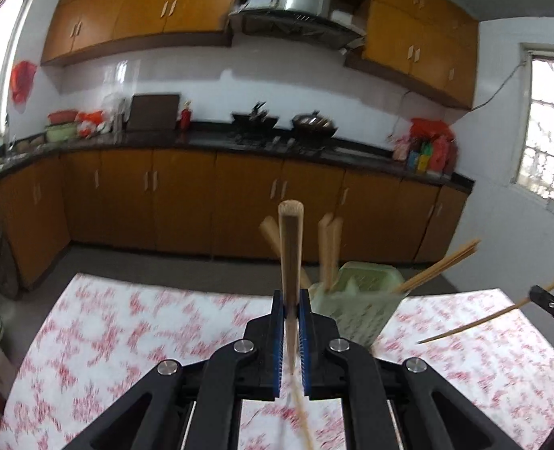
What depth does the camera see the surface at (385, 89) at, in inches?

67.1

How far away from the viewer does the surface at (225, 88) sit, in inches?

63.5

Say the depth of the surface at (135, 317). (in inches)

13.7

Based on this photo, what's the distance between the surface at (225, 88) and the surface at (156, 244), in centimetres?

120.4

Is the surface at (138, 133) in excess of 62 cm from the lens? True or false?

True

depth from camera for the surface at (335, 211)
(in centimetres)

151.6

